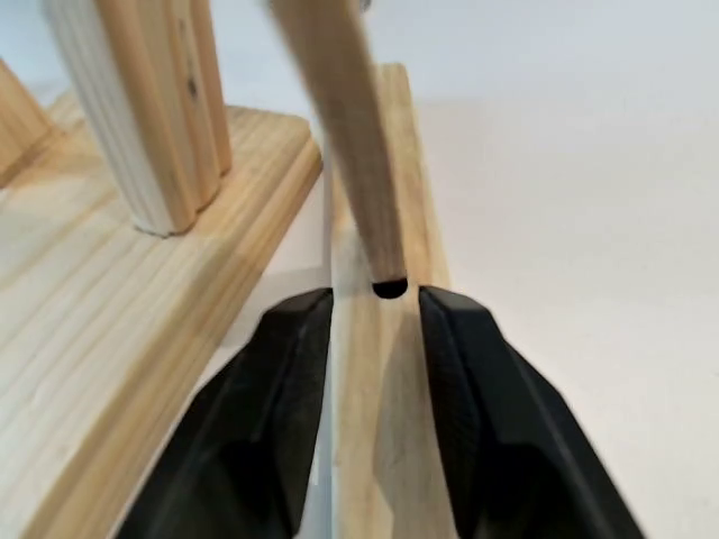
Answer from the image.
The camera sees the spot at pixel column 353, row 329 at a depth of 3.8 inches.
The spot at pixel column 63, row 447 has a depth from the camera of 3.2 inches.
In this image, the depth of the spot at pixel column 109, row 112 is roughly 3.1 inches.
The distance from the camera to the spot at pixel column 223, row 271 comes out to 4.4 inches.
